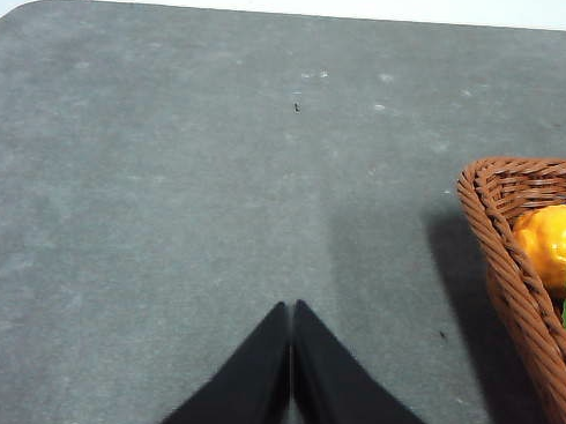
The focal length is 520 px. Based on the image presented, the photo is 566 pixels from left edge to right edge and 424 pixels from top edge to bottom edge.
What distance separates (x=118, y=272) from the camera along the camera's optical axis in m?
0.30

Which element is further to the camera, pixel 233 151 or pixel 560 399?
pixel 233 151

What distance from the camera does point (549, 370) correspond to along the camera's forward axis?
18.5cm

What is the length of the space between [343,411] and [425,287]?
0.773 feet

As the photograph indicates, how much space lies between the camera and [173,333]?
268 mm

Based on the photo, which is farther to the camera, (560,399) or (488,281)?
(488,281)

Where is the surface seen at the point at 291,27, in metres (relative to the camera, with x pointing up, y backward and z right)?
(0.241, -0.675, 0.011)

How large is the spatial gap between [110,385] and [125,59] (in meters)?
0.40

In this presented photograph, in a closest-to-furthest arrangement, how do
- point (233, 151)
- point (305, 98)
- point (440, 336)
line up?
1. point (440, 336)
2. point (233, 151)
3. point (305, 98)

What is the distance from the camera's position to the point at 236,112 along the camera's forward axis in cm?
46.7

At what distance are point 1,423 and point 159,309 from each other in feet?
0.28

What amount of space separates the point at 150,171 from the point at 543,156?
0.32 metres

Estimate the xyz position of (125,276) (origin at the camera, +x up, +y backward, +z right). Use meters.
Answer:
(-0.036, -0.298, -0.088)

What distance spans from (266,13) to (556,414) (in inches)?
25.13

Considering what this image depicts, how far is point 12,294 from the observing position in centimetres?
28.3

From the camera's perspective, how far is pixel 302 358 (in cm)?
10.0

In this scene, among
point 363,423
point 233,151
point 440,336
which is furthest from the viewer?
point 233,151

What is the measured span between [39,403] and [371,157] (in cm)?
28.4

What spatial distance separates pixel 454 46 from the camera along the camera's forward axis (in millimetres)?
646

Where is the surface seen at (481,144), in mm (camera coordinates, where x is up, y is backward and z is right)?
(58, -444, 170)

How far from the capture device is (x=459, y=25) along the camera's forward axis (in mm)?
719

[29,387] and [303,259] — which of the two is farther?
[303,259]

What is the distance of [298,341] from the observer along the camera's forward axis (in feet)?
0.35
